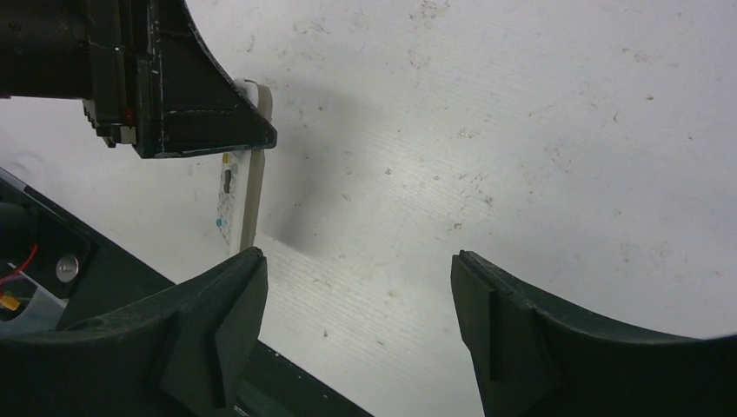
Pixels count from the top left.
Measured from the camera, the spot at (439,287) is 0.32 metres away.
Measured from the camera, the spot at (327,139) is 0.36 metres away.
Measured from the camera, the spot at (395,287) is 0.33 metres away.
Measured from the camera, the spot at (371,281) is 0.33 metres away.
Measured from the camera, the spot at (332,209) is 0.35 metres away.
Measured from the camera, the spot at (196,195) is 0.39 metres away.
